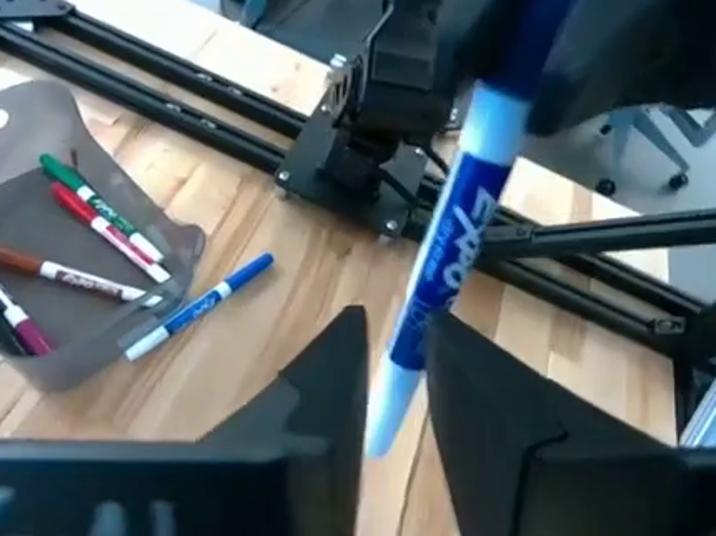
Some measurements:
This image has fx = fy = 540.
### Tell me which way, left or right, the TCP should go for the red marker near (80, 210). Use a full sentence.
The lateral correction needed for the red marker near (80, 210) is to the left.

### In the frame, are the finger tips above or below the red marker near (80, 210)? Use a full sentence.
The finger tips appear below the red marker near (80, 210) in the frame.

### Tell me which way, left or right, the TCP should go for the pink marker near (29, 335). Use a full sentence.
The lateral correction needed for the pink marker near (29, 335) is to the left.

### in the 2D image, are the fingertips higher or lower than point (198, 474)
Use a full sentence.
The fingertips are higher in the 2D image.

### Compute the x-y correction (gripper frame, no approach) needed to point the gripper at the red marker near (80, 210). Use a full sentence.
In the tool frame, pointing the fingers straight at the red marker near (80, 210) calls for a shift of 22.7 centimeters to the left and 6.4 centimeters down.

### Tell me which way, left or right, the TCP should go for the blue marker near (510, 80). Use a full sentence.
The lateral correction needed for the blue marker near (510, 80) is to the right.

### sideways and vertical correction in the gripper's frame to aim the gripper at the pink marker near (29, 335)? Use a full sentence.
Aligning the claw with the pink marker near (29, 335) in the end effector's frame takes 23.1 centimeters to the left and 12.5 centimeters down.

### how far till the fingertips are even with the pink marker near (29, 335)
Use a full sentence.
The fingertips would draw even with the pink marker near (29, 335) after a forward move of 21.9 centimeters.

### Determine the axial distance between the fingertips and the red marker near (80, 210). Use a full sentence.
The forward offset of the red marker near (80, 210) from the gripper's fingertips along the tool axis is 30.6 centimeters.

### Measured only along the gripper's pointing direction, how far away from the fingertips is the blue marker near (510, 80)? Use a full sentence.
Moving straight along its axis, the tool tip reaches the level of the blue marker near (510, 80) after 1.6 centimeters.

